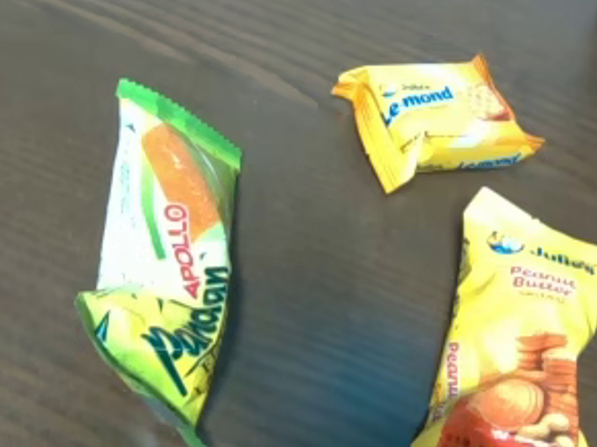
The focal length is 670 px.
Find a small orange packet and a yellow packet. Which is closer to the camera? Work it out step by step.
Small orange packet: at (438, 119), depth ≈ 28.2 cm
Yellow packet: at (522, 372), depth ≈ 21.1 cm
Compare the depths: 21.1 < 28.2
Answer: yellow packet
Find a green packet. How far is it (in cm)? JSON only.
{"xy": [161, 259], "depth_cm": 21.4}
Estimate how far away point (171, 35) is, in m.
0.317
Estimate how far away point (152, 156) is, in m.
0.228
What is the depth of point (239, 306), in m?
0.238
